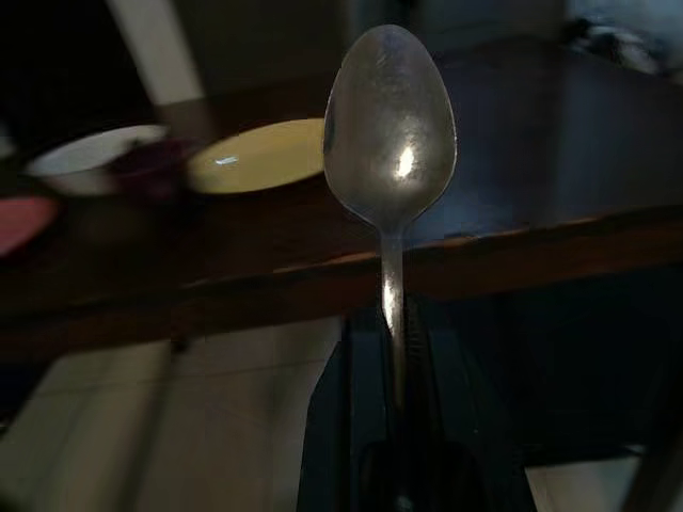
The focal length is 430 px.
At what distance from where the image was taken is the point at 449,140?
126 millimetres

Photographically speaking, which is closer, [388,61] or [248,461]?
[388,61]

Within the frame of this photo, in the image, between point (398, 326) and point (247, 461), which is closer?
point (398, 326)

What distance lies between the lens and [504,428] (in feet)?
0.23

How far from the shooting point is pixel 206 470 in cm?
92.5

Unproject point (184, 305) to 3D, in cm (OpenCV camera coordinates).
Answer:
(-12.8, 4.7, 35.7)

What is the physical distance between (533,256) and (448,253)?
0.219 feet

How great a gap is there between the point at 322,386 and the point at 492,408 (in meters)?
0.03

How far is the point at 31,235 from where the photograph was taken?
45.0 cm

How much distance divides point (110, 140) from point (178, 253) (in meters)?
0.32

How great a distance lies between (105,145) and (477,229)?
0.53 meters

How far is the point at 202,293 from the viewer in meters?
0.35

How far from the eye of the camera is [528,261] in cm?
33.9

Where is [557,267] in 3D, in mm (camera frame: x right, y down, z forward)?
(173, 15, 342)

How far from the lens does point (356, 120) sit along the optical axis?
0.13 m

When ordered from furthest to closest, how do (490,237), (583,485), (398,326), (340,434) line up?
1. (583,485)
2. (490,237)
3. (398,326)
4. (340,434)

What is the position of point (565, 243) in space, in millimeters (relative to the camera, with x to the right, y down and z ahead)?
(172, -4, 330)

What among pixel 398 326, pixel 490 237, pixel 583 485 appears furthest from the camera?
pixel 583 485

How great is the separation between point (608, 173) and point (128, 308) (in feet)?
1.38

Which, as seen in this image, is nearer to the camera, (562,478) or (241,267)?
(241,267)

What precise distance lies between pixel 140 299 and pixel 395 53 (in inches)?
12.01

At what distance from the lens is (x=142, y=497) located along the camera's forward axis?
0.91m

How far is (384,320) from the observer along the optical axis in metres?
0.10
